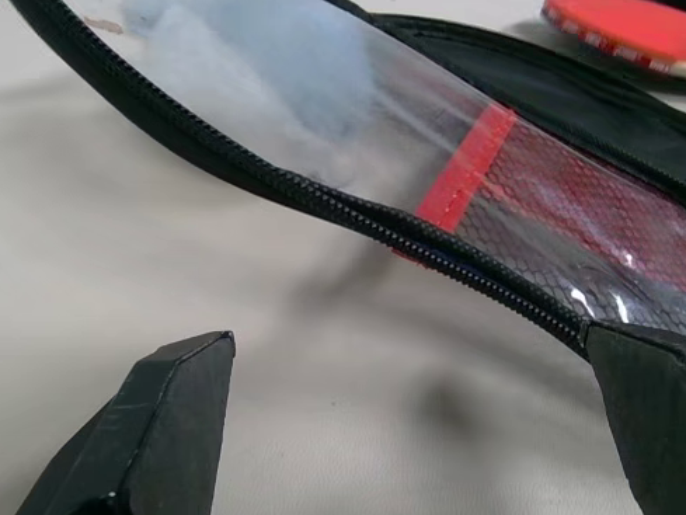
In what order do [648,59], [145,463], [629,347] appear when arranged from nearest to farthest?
[145,463] → [629,347] → [648,59]

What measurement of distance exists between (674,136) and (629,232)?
0.16m

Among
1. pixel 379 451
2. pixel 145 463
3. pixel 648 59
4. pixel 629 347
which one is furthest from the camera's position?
pixel 648 59

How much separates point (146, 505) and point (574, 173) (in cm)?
17.0

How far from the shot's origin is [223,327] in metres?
0.14

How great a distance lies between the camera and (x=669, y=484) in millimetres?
74

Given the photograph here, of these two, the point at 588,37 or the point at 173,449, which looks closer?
the point at 173,449

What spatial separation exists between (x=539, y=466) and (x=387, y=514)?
3.9 cm

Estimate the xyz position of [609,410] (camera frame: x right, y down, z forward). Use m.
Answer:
(0.046, 0.027, 0.094)

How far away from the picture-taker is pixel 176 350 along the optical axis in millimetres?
86

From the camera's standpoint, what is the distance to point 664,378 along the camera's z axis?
77mm

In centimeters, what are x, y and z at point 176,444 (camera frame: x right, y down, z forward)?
(-2.2, 2.4, 7.1)

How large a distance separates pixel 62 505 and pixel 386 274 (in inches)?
4.84

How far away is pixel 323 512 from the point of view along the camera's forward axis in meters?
0.11

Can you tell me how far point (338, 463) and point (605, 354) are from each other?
5.9 cm

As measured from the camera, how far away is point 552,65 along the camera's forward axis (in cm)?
34.8

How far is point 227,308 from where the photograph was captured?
15.1cm

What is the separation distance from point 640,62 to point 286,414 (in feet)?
1.18

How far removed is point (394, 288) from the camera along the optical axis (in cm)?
16.5

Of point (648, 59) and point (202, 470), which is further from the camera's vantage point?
point (648, 59)

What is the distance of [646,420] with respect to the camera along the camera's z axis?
81 mm

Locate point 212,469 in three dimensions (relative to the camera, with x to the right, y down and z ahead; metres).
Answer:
(-0.021, 0.034, 0.088)

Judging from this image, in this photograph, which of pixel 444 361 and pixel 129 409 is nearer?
pixel 129 409
